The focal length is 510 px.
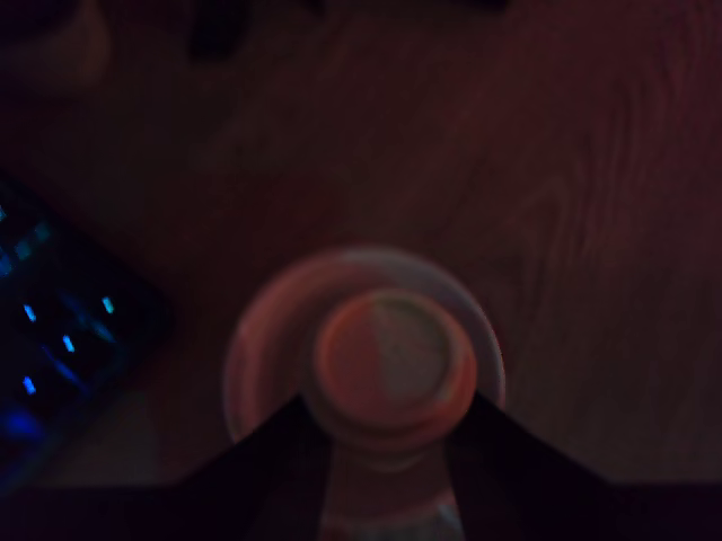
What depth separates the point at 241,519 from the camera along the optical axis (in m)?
0.072

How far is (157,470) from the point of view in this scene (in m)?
0.216

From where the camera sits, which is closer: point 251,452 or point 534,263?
point 251,452

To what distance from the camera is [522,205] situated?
0.887 ft

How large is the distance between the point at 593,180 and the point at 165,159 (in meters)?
0.226

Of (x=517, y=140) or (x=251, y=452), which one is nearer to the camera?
(x=251, y=452)

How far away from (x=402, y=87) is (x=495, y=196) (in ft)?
0.270

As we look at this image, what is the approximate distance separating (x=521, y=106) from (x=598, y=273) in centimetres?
10.4

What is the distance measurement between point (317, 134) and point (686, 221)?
0.662ft

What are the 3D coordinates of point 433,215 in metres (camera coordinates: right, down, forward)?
(0.038, -0.028, 0.264)

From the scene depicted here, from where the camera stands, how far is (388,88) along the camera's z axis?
0.945 feet

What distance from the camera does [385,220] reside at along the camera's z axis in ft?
0.853

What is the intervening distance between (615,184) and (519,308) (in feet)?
0.305

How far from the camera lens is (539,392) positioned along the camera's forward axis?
9.44 inches

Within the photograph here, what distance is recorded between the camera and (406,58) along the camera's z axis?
296 mm

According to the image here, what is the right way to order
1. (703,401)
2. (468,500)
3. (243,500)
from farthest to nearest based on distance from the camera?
(703,401)
(468,500)
(243,500)

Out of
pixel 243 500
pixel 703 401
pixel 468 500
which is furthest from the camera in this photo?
pixel 703 401

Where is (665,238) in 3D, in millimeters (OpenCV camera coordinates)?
(160, -17, 270)

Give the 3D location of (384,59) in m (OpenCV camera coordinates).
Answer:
(0.014, -0.121, 0.294)

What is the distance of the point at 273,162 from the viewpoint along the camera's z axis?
0.266 meters

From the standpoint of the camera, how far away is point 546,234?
26.6 centimetres
